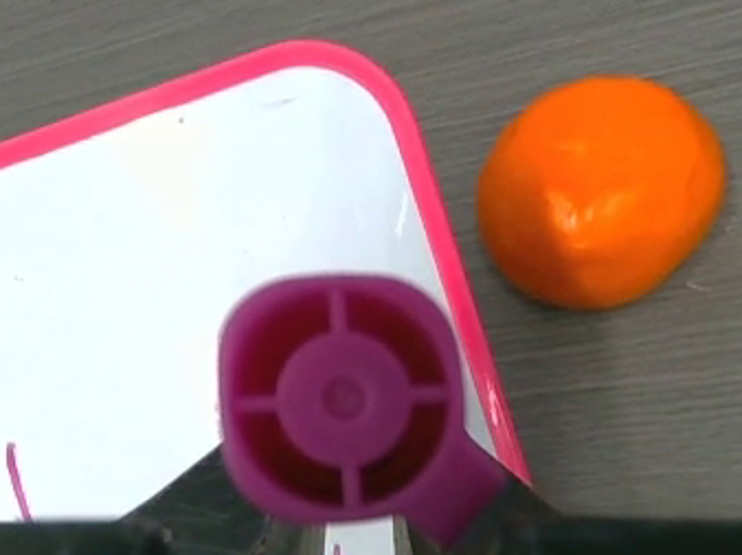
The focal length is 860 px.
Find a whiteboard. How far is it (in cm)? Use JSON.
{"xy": [18, 301], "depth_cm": 20.4}
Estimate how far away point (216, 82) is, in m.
0.19
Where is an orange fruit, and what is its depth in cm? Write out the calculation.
Position in the image: (604, 183)
Edge pixels: (508, 280), (685, 103)
Apparent span = √((685 - 508)² + (280 - 103)²) = 250 px
Real span ≈ 8.1 cm
Distance = focal length · real span / apparent span = 860 · 8.1 / 250 = 27.9 cm
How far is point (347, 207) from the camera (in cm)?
19.4
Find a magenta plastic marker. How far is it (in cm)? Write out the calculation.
Position in the image: (341, 395)
Edge pixels: (365, 277), (365, 518)
Apparent span = 518 - 277 = 241 px
Real span ≈ 1.8 cm
Distance = focal length · real span / apparent span = 860 · 1.8 / 241 = 6.4 cm
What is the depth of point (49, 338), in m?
0.21
